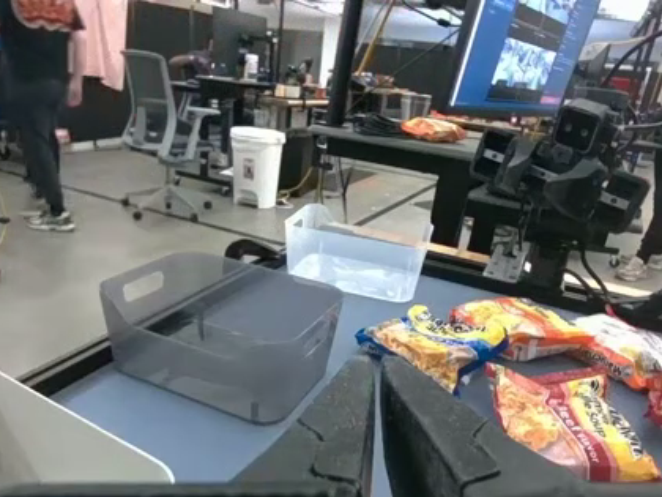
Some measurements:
[request] Is the blue-yellow Soy Sauce noodle packet located at the right of the gripper, in this picture?
[reply] yes
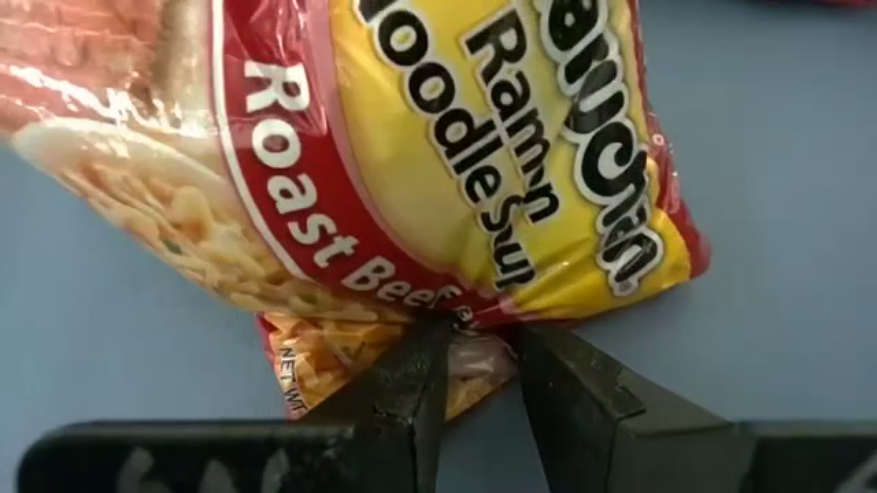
[request] Is the packet at pixel (378, 159) located at the right of the gripper, in this picture?
[reply] no
